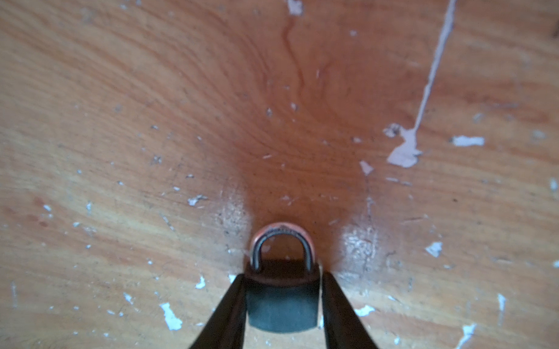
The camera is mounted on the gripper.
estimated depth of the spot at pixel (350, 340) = 61 millimetres.
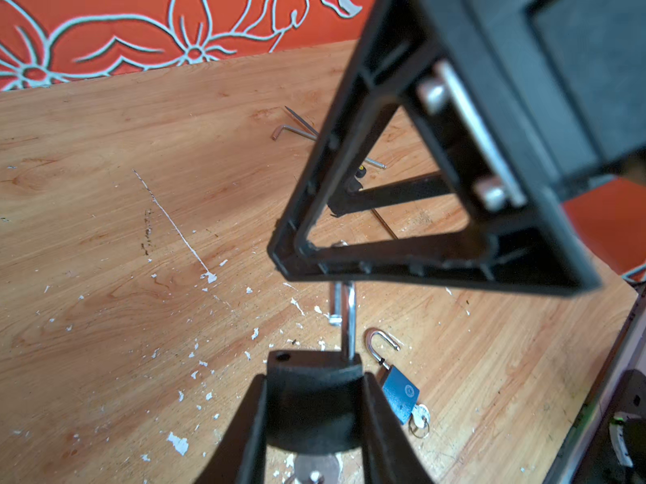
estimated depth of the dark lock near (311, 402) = 87 millimetres.
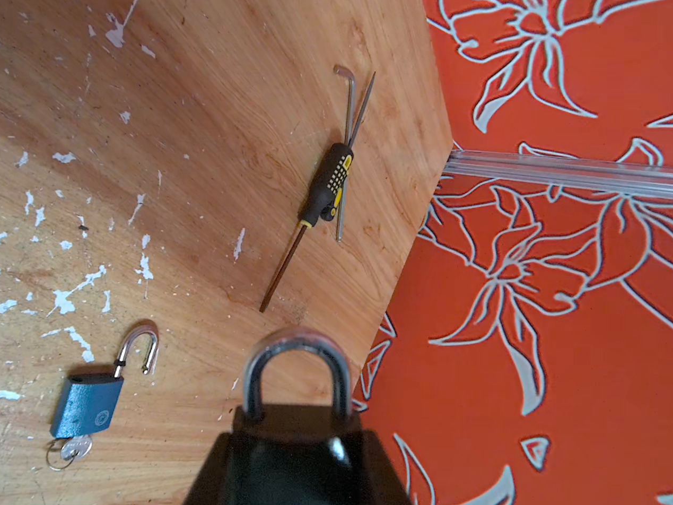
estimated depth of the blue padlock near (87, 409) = 224 millimetres.
